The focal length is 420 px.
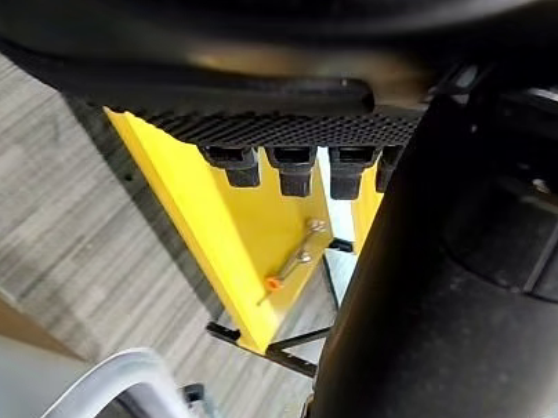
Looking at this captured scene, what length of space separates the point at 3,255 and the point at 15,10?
2.644 feet

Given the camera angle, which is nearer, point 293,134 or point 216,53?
point 216,53

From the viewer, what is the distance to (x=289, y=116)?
0.090 meters

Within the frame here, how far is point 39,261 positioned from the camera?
2.596 feet

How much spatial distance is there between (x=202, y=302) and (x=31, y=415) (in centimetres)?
85.9

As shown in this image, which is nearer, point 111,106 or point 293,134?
point 111,106

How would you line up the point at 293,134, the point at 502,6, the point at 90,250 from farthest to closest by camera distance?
the point at 90,250 > the point at 293,134 > the point at 502,6

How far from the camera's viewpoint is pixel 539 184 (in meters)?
0.057

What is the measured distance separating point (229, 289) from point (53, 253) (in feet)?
1.148

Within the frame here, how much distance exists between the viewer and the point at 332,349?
0.282ft

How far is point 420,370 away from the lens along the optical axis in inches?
2.77

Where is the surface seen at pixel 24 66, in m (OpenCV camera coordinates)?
(-0.036, -0.020, 0.066)

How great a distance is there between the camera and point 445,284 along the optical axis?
0.064 meters

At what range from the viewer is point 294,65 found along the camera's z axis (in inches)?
2.23

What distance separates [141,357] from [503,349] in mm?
418

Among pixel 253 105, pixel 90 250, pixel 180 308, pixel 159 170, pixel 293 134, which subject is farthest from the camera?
pixel 180 308

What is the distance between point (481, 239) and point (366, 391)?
0.122 ft

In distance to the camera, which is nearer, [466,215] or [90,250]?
[466,215]

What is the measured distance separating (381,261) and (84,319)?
0.943m

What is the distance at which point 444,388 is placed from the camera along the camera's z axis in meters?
0.070

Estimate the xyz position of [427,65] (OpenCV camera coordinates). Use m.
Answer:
(0.020, -0.019, 0.054)

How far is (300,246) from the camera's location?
1.167 meters

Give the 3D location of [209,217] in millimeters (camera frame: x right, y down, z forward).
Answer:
(-135, 19, 851)
